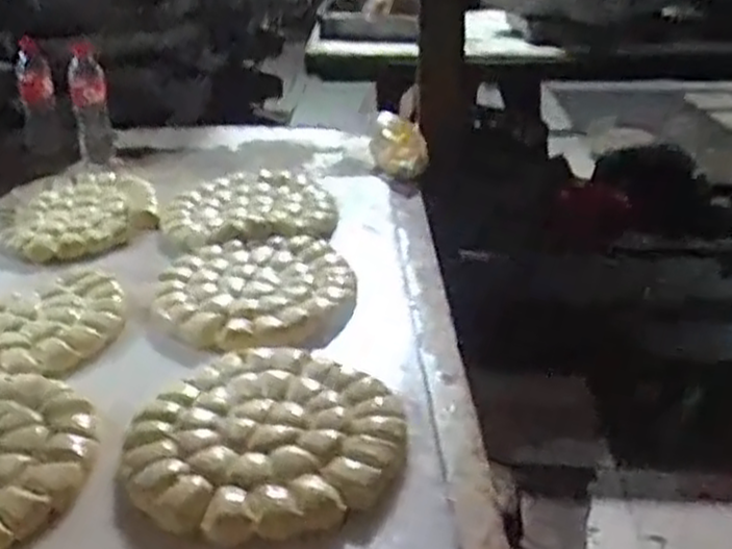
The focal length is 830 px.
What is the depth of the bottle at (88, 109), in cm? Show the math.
Edges: (80, 39), (99, 164)
True size: about 24.5 cm
Size in the image = sqrt((99 - 80)^2 + (164 - 39)^2) = 126 px
Depth = focal length * true size / size in the image = 830 * 24.5 / 126 = 161.4 cm
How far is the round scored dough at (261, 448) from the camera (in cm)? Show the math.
Edges: (118, 464), (406, 426)
True size: about 29.3 cm
Size in the image = sqrt((406 - 118)^2 + (464 - 426)^2) = 290 px
Depth = focal length * true size / size in the image = 830 * 29.3 / 290 = 83.9 cm
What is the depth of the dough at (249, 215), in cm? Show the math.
Edges: (159, 216), (335, 202)
True size: about 28.9 cm
Size in the image = sqrt((335 - 159)^2 + (216 - 202)^2) = 177 px
Depth = focal length * true size / size in the image = 830 * 28.9 / 177 = 135.5 cm
